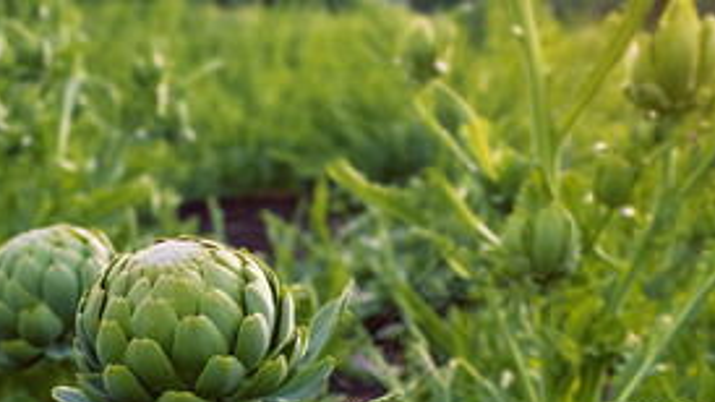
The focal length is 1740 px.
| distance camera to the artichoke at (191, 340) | 31 inches. |
